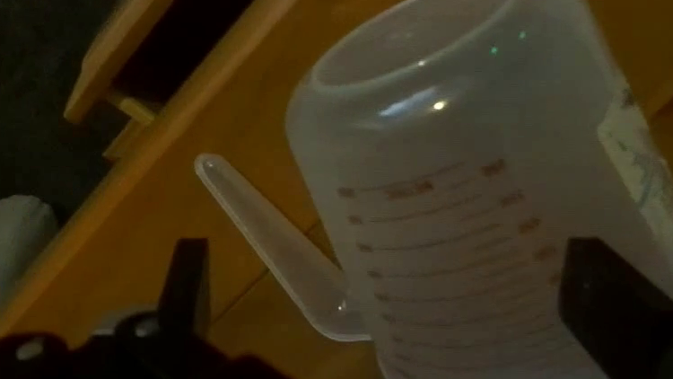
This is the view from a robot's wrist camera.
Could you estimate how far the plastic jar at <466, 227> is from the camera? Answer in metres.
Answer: Approximately 0.198 metres.
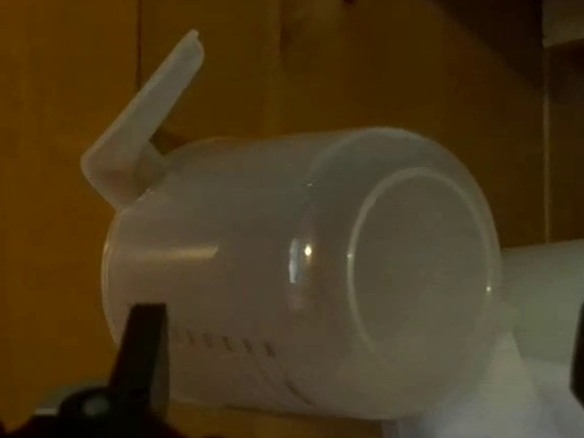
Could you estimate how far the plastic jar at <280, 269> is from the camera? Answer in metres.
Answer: Approximately 0.224 metres.
